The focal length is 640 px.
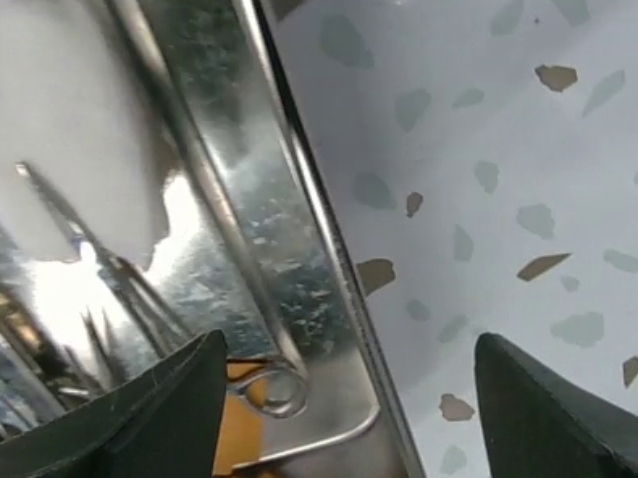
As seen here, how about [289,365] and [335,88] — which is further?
[289,365]

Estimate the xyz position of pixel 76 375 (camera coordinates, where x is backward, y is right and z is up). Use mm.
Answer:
(-215, -81, -46)

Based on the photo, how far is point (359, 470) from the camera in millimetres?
235

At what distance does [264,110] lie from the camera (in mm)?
168

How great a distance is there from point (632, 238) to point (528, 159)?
0.172 ft

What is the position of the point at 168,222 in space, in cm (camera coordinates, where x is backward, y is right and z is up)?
(-18.0, -4.2, 0.5)

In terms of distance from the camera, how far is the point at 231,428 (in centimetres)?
24.0

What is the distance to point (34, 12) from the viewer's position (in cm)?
14.0

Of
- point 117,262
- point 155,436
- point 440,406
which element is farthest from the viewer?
point 440,406

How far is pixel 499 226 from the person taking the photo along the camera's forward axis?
197 mm

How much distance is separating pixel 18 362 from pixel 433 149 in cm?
14.7

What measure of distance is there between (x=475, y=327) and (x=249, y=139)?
10.5 centimetres

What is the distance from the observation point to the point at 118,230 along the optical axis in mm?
179

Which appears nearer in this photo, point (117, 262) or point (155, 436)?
point (155, 436)

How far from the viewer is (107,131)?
6.19 inches

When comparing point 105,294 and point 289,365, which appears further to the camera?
point 289,365

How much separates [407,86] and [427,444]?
0.16 metres

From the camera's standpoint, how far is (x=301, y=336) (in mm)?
216

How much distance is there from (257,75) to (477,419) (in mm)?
166

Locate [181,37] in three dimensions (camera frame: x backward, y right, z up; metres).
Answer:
(-0.155, -0.032, 0.048)

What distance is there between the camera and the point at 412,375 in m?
0.23

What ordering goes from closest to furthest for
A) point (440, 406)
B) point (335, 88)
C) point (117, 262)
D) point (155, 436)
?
point (155, 436) < point (335, 88) < point (117, 262) < point (440, 406)
